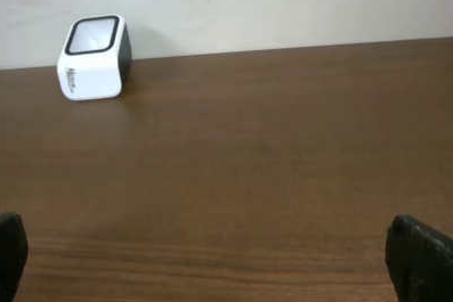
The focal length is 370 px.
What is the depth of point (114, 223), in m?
0.328
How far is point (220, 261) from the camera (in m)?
0.281
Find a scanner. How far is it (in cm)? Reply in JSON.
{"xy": [95, 59], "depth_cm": 52.0}
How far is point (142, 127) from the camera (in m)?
0.461
